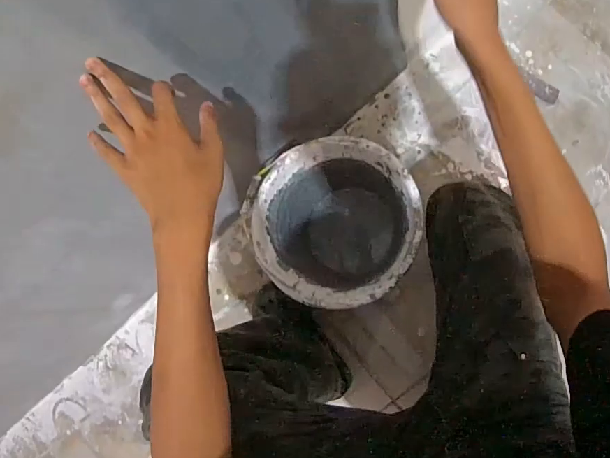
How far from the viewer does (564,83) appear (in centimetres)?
77.4

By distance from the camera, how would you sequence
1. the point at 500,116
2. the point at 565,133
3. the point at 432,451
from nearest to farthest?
the point at 500,116 → the point at 432,451 → the point at 565,133

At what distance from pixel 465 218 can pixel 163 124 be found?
0.443m

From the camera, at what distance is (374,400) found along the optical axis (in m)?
0.841

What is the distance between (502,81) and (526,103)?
2.9 cm

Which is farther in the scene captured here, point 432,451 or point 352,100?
point 352,100

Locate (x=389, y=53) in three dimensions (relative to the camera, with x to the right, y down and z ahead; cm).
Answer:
(16.5, -33.1, 76.2)

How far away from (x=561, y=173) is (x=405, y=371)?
1.971 ft

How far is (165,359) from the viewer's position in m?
0.347

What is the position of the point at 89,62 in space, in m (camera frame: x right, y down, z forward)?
(-0.208, -0.156, 0.353)

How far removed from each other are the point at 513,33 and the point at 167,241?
87.5 cm

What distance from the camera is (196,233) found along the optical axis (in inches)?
14.15

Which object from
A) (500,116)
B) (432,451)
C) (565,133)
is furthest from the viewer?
(565,133)

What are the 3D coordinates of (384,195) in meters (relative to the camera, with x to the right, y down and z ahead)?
(0.173, -0.071, 0.923)

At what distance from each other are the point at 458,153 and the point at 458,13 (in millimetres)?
565

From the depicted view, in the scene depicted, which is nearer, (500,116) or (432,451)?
(500,116)

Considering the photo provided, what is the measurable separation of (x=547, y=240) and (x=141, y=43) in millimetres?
438

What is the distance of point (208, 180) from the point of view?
37.9cm

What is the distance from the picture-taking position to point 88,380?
988 mm

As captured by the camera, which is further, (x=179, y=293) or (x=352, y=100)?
(x=352, y=100)

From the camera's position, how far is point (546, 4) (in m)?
0.791

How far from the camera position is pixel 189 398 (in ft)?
1.104

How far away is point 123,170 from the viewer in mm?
392
